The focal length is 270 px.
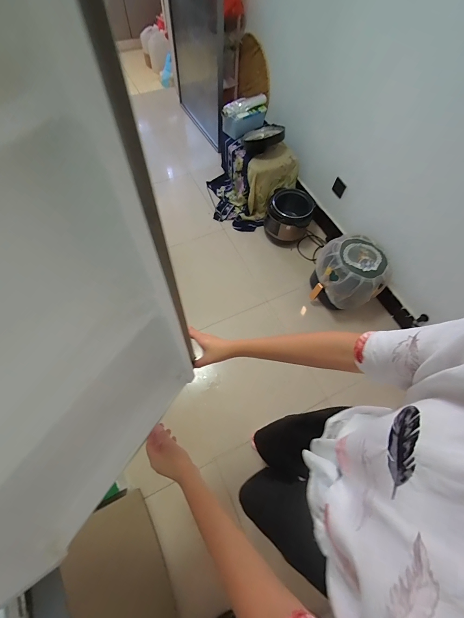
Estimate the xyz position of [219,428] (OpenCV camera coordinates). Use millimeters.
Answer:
(-57, 569, 1290)

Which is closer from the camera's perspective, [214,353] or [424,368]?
[424,368]

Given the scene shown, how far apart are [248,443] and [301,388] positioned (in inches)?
13.97

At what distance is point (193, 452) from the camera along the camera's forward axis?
4.068 feet

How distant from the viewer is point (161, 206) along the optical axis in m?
1.580

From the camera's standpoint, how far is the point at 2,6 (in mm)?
1279

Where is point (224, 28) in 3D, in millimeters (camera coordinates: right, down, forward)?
(-42, -1549, 1495)

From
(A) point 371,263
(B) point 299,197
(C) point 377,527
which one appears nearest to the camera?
(C) point 377,527

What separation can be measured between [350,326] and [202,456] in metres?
1.060

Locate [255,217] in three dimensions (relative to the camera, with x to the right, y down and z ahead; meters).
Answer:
(0.151, -0.601, 1.777)

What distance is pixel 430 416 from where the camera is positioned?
248 mm

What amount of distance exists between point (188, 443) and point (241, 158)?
1.541 m

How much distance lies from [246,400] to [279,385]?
0.178m

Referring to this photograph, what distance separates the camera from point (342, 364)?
0.428m

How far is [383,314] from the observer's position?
1.513m

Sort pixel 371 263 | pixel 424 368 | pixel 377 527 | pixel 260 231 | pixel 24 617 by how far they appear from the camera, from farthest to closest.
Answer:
pixel 260 231
pixel 371 263
pixel 24 617
pixel 424 368
pixel 377 527

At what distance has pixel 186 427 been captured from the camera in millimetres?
1270

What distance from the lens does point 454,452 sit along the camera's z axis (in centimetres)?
20.8

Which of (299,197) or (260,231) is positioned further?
(260,231)

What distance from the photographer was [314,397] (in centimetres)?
128.2

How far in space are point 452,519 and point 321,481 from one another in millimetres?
288

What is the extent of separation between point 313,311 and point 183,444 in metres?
0.978
